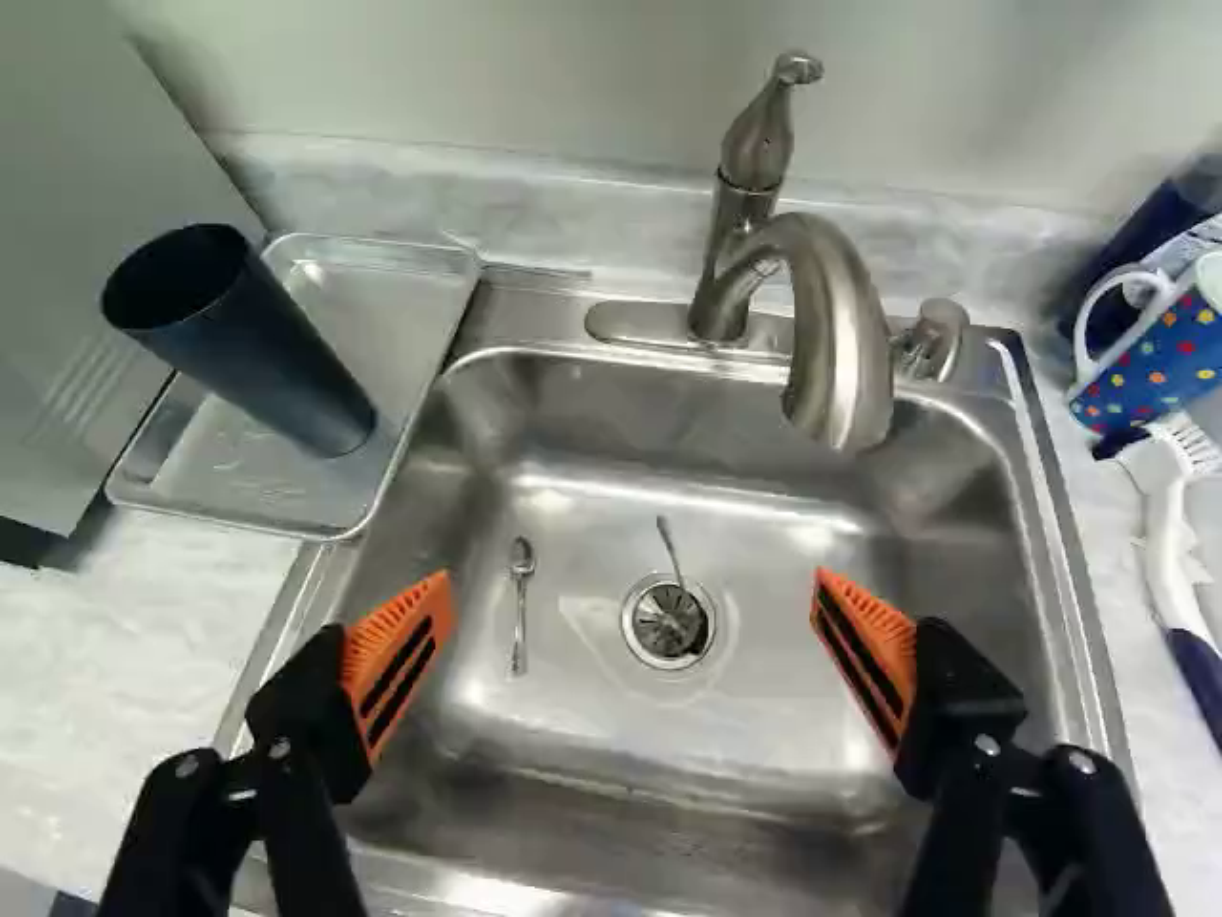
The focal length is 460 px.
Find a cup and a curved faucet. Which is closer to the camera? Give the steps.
Cup: pixel (258, 352), depth ≈ 28.8 cm
Curved faucet: pixel (841, 335), depth ≈ 20.6 cm
Comparison: 20.6 < 28.8
Closer: curved faucet
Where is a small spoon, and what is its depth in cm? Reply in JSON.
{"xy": [520, 602], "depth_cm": 55.4}
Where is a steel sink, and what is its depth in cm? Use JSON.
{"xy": [764, 747], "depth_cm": 49.0}
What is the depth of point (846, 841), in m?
0.419
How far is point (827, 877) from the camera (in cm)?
36.5
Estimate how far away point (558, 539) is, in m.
0.586
